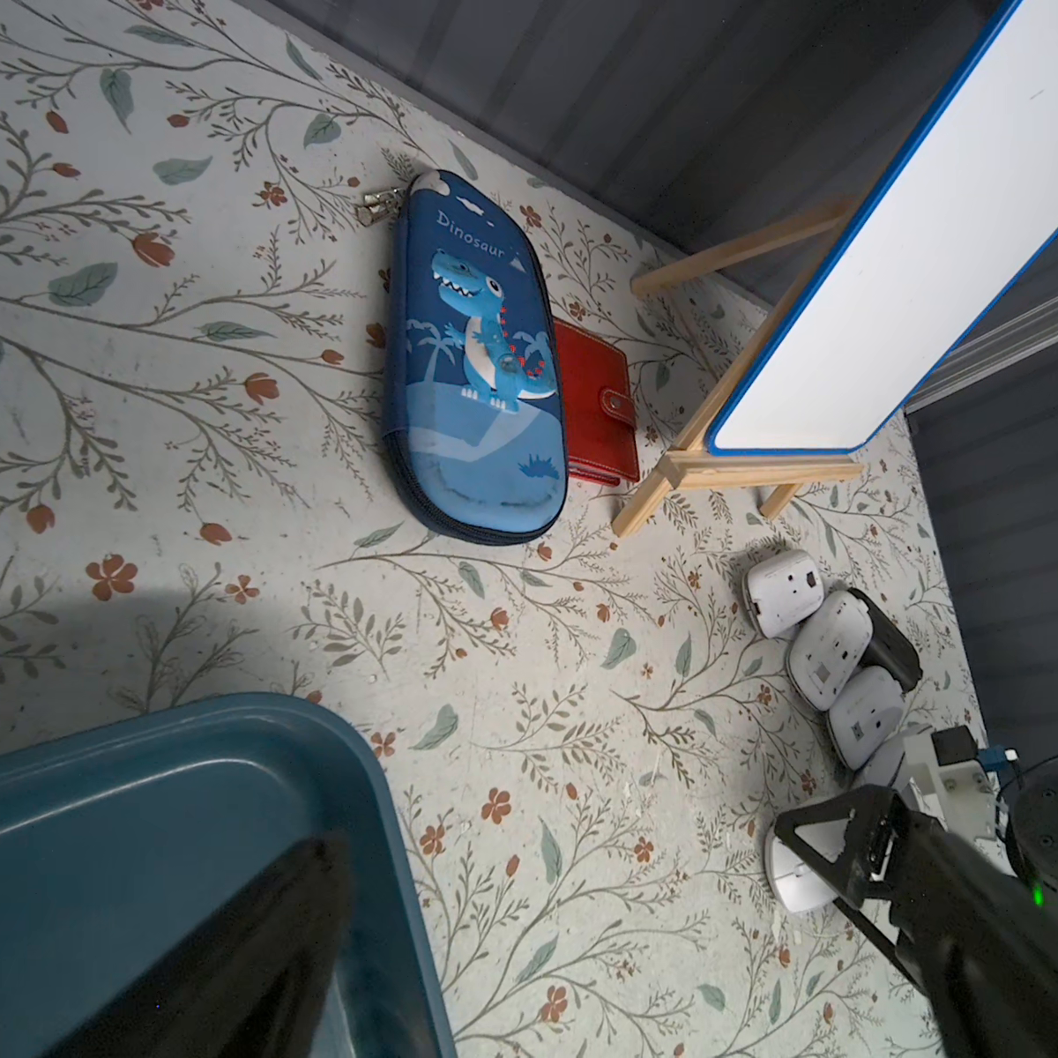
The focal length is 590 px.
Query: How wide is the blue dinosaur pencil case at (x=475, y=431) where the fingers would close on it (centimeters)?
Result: 10.4 cm.
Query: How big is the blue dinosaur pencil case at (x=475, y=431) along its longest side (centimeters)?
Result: 21.9 cm.
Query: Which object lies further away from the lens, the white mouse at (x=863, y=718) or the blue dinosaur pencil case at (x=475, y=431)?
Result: The white mouse.
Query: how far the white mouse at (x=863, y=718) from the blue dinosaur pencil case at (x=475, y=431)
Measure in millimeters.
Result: 393 mm.
